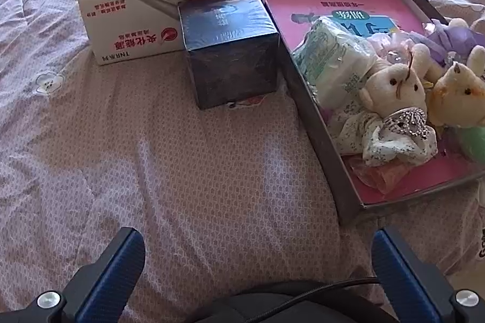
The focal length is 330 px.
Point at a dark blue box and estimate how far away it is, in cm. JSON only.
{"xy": [232, 38], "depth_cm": 24.3}
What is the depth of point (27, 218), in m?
0.20
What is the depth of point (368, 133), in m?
0.22
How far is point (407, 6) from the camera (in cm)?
40.0
